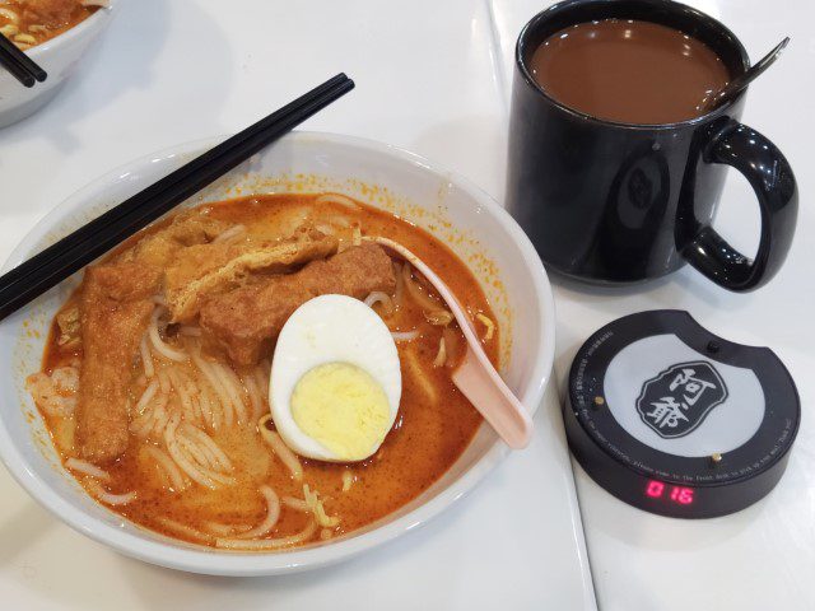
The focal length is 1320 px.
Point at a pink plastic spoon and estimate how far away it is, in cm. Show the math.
Pixel: (476, 365)
Opposite edges: (385, 238), (522, 447)
Apparent size = sqrt((522 - 385)^2 + (447 - 238)^2) = 250 px
Physical size: about 8.9 cm
Distance = focal length * physical size / apparent size = 1320 * 8.9 / 250 = 47.0 cm
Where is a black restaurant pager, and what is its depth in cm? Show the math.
Pixel: (679, 416)
Opposite edges: (569, 378), (788, 452)
Apparent size = sqrt((788 - 569)^2 + (452 - 378)^2) = 231 px
Physical size: about 8.6 cm
Distance = focal length * physical size / apparent size = 1320 * 8.6 / 231 = 49.1 cm
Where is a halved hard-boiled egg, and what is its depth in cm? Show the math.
Pixel: (335, 379)
Opposite edges: (334, 461), (335, 295)
Apparent size = sqrt((335 - 334)^2 + (461 - 295)^2) = 166 px
Physical size: about 6.0 cm
Distance = focal length * physical size / apparent size = 1320 * 6.0 / 166 = 47.7 cm
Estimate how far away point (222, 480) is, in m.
0.468
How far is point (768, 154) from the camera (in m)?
0.479
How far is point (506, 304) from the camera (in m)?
0.507
